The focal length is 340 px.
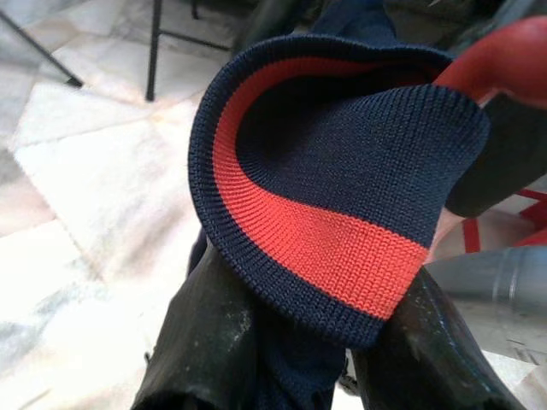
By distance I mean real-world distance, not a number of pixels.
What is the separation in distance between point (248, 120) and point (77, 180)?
842mm

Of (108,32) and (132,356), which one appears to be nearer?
(132,356)

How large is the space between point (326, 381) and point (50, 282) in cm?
75.5

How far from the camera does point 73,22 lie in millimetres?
1000

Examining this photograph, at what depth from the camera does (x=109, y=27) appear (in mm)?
1017

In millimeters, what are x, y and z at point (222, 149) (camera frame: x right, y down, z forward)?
(-10, -11, 67)

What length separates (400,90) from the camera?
0.201 ft

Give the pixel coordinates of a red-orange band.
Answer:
[342,248]

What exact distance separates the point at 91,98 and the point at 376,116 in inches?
39.47

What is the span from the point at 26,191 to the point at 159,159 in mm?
292

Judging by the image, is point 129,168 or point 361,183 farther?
point 129,168

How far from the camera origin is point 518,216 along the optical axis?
3.241 ft

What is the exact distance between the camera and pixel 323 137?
0.07m

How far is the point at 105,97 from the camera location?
2.971 ft

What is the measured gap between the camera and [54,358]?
2.014ft

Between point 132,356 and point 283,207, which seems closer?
point 283,207

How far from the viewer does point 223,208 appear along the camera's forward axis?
0.207ft

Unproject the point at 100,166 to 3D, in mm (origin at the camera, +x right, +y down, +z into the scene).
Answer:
(-409, -93, 816)
